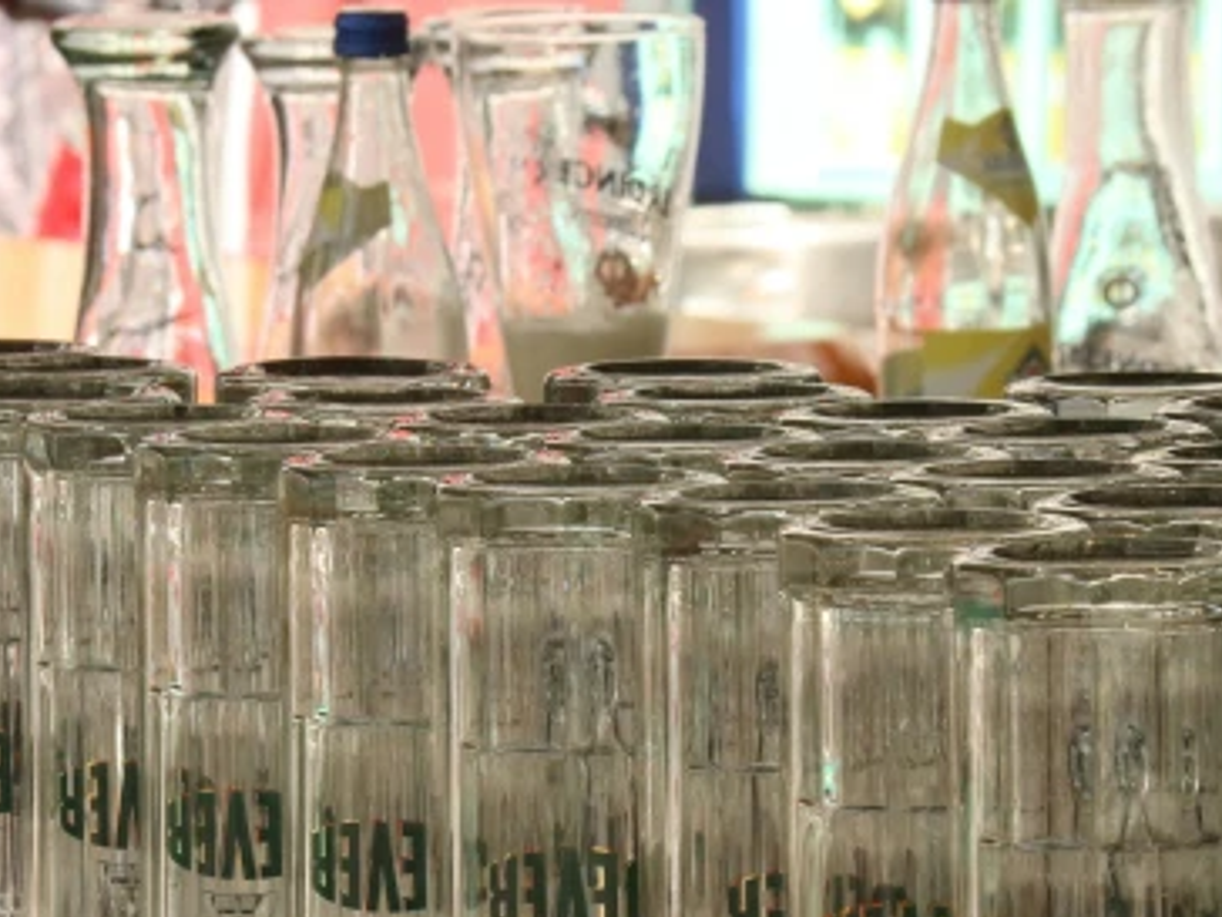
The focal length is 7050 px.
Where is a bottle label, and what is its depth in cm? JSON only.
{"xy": [965, 364], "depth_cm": 209.3}
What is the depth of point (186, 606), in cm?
158.8
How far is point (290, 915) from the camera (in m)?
1.562
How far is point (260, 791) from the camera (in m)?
1.580
